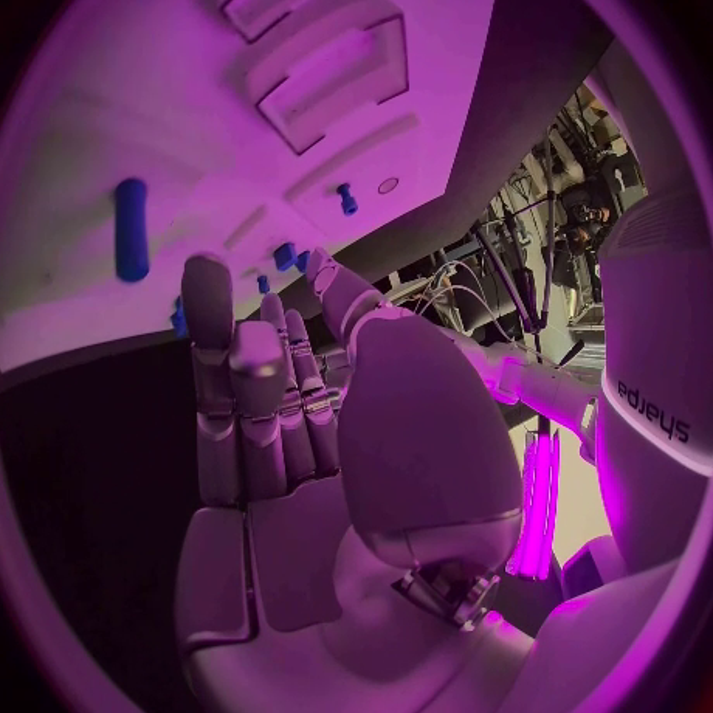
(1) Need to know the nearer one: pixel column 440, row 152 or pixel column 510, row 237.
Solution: pixel column 440, row 152
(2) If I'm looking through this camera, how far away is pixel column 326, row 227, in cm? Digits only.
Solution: 21.2
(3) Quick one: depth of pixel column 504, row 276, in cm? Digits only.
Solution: 55.7
